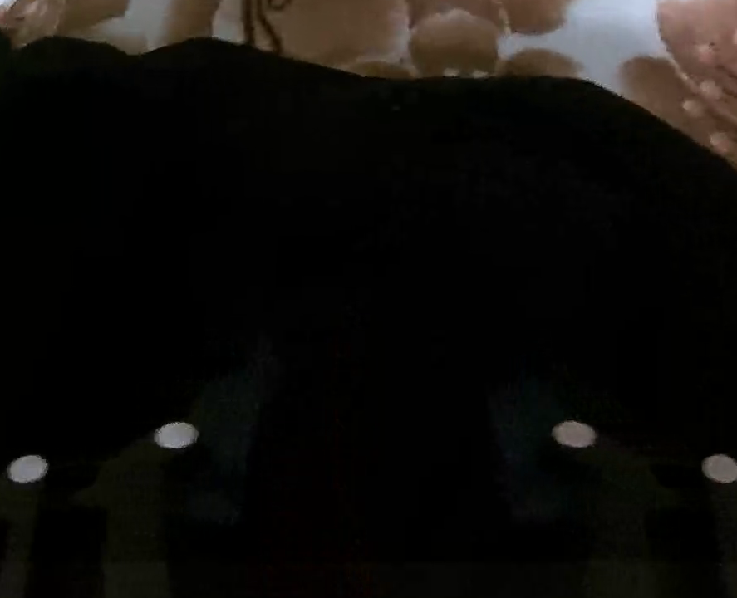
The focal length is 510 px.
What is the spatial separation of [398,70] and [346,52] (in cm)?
2.2

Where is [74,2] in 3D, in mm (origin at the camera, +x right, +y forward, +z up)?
(-165, 211, 155)

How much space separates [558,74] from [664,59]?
0.143ft

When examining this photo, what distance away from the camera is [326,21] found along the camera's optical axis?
17.9cm

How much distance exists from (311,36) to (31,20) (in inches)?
7.32

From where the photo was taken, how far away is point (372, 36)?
17.5 cm

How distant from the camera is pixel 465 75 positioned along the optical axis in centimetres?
16.5

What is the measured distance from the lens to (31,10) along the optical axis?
0.714 feet

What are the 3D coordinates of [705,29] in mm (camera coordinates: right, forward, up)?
(132, 146, 99)

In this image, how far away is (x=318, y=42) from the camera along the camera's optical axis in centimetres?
17.7

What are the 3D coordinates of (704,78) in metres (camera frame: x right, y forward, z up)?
(0.125, 0.145, 0.076)

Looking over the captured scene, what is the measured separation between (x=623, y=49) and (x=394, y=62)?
0.087 metres

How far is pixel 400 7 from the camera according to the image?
176mm

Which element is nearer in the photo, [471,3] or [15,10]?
[471,3]

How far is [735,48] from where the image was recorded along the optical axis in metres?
0.141

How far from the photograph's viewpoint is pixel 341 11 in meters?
0.179

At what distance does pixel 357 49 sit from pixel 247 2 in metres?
0.061

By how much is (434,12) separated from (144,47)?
0.421ft

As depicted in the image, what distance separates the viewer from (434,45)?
0.170 metres

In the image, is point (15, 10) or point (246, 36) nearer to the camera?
point (246, 36)
